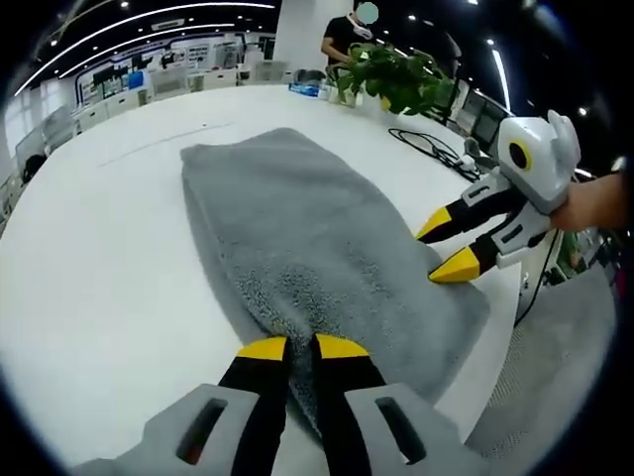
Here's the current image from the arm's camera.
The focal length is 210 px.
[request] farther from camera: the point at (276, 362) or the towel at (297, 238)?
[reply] The towel at (297, 238).
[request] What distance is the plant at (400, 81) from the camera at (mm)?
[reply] 430 mm.
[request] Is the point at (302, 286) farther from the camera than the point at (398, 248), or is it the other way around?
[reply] The point at (398, 248).
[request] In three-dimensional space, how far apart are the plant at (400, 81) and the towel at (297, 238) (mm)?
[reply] 591 mm.
